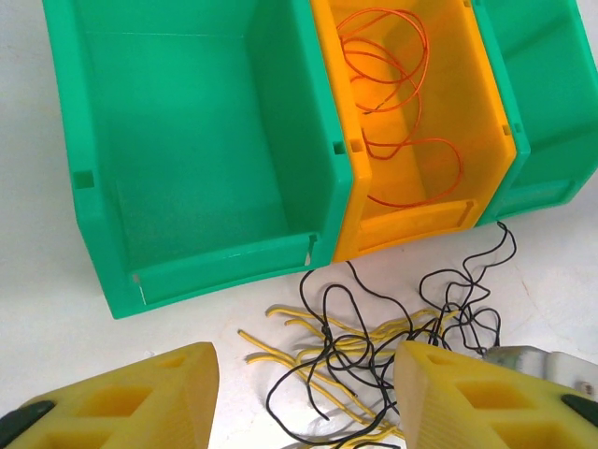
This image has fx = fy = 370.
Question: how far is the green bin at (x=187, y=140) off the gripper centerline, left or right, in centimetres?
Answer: Left: 7.3 centimetres.

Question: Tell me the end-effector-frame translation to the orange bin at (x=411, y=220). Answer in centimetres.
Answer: Right: 6.9 centimetres, down: 2.7 centimetres and forward: 14.3 centimetres.

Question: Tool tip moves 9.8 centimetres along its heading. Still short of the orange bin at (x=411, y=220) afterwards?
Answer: Yes.

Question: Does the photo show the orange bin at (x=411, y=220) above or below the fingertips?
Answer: Above.

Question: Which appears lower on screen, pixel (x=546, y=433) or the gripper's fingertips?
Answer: Pixel (x=546, y=433).

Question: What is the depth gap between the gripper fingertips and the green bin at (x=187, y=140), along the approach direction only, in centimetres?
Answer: Around 16.0 centimetres.

